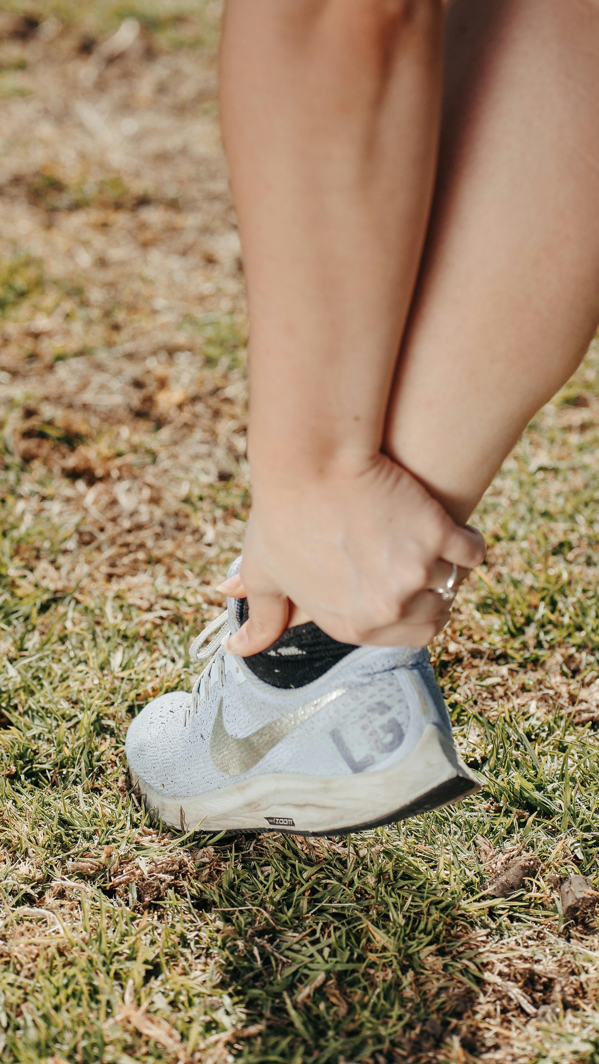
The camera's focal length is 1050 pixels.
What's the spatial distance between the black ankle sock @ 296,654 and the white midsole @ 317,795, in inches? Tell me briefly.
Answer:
Roughly 4 inches in a straight line.
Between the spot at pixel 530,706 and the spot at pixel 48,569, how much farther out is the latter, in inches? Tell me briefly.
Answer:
About 7 inches.
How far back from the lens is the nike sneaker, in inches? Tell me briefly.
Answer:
Estimated at 30 inches.
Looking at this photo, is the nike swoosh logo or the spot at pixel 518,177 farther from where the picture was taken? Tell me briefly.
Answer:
Looks like the nike swoosh logo.
